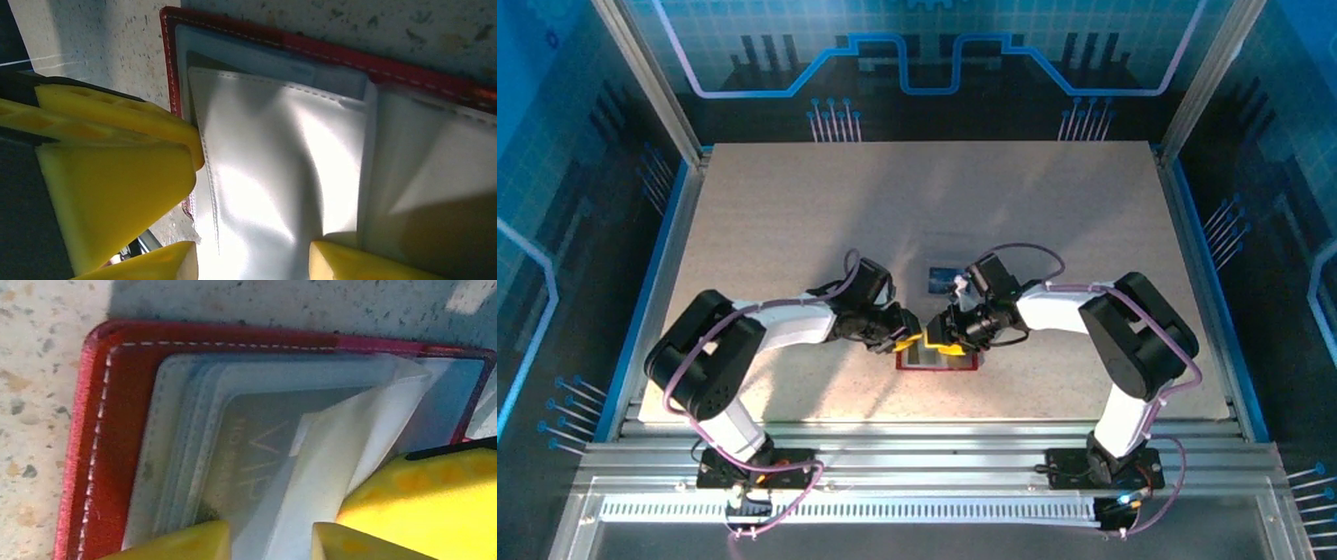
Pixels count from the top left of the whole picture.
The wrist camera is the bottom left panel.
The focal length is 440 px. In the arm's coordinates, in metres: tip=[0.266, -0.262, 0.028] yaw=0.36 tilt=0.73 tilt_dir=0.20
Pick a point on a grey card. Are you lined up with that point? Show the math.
Grey card: pixel (243, 445)
Spot straight below the gripper: (240, 515)
Error right in the image ≈ 0.002 m
Error up in the image ≈ 0.020 m
Image right, in the arm's axes = (cos(yaw), sin(yaw)) = (cos(0.36), sin(0.36)) = (0.936, 0.352)
Image up, in the arm's axes = (-sin(yaw), cos(yaw)) = (-0.352, 0.936)
Move = error right × image right + error up × image up = 0.002 × (0.936, 0.352) + 0.020 × (-0.352, 0.936) = (-0.005, 0.019) m
New position = tip + move = (0.266, -0.262) + (-0.005, 0.019) = (0.261, -0.243) m
Distance to move = √((-0.005)² + 0.019²) = 0.01965 m
Lined up (within 0.02 m)? 0.01965 < 0.02, so yes
